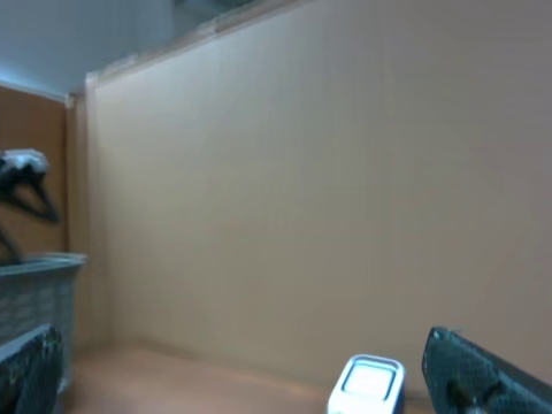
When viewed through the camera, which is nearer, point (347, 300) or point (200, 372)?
point (347, 300)

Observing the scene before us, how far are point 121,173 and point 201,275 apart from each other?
0.41 metres

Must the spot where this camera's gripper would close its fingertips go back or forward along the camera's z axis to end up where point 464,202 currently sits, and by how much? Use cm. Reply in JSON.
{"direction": "forward", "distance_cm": 50.6}

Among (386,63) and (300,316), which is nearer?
(386,63)

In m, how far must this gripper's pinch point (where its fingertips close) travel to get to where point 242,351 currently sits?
0.80

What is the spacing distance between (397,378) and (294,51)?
612 millimetres

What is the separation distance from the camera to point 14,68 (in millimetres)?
1959

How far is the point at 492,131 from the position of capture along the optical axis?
579mm

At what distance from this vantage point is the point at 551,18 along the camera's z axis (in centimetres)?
54.2

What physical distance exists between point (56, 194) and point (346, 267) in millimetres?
838

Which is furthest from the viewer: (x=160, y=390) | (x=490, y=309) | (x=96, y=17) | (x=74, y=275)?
(x=96, y=17)

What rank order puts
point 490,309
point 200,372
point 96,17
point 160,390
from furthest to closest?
point 96,17 → point 200,372 → point 160,390 → point 490,309

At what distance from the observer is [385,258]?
66.5 cm

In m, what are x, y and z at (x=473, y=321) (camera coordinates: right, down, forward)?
(0.302, 0.176, 0.597)

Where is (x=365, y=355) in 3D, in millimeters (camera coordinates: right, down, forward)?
(149, 251, 642)

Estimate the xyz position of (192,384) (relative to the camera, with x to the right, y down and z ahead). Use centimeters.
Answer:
(-17.0, 36.1, 74.4)

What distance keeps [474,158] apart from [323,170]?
24.9cm

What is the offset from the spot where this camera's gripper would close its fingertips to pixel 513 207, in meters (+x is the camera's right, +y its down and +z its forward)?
(0.351, -0.034, 0.473)

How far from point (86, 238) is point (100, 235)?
0.138 ft

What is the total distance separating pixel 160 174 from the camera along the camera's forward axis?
0.96 meters

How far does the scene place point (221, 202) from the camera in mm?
855

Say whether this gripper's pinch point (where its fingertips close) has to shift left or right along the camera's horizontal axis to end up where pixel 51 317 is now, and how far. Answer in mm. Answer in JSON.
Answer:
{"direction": "left", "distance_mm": 381}

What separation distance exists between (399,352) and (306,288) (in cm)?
19.7

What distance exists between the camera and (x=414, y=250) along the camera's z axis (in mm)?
640

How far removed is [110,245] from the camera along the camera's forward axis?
108.0 centimetres

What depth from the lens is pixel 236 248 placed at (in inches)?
32.89

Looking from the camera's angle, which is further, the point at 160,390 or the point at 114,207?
the point at 114,207
